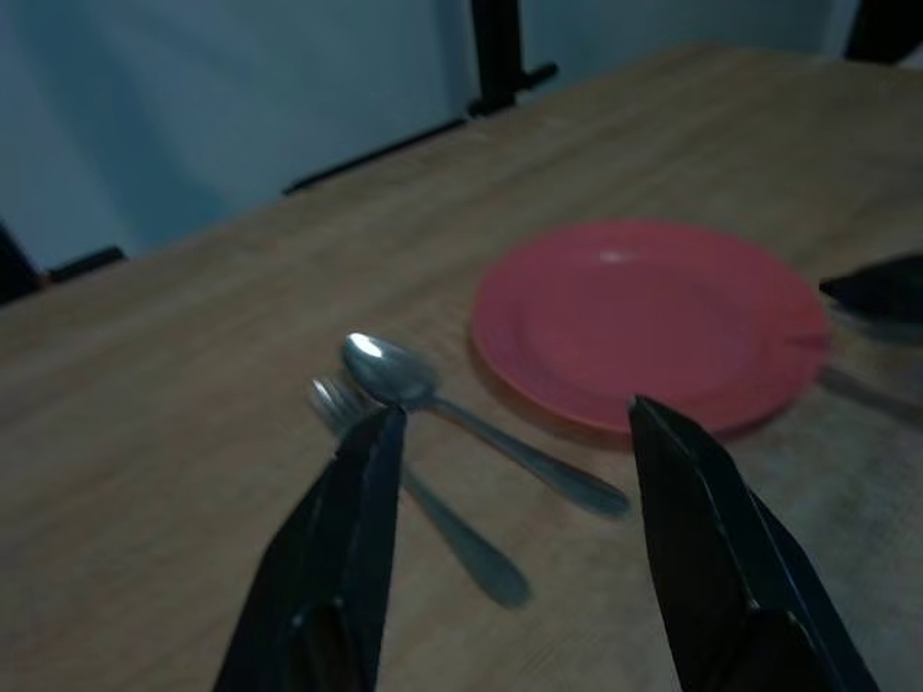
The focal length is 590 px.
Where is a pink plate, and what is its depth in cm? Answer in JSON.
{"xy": [600, 313], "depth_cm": 38.8}
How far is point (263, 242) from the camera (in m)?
0.51
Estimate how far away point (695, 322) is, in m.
0.37
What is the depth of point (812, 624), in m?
0.06
